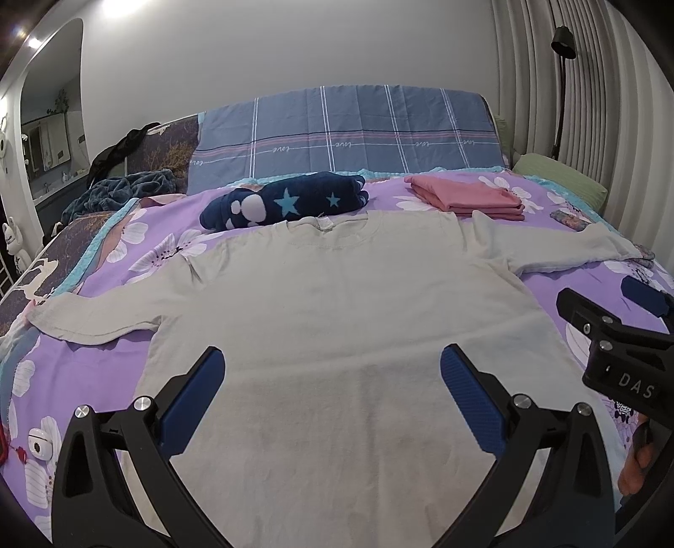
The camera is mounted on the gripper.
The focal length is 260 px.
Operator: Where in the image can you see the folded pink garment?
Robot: (467, 197)
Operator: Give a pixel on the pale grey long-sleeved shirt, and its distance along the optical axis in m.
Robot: (337, 320), 0.257 meters
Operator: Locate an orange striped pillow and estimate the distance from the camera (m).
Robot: Not in frame.
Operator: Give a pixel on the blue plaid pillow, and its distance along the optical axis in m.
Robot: (346, 131), 0.970 meters
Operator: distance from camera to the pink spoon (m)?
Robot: No pink spoon in this image.
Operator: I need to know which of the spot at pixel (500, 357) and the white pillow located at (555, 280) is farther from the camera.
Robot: Not visible.
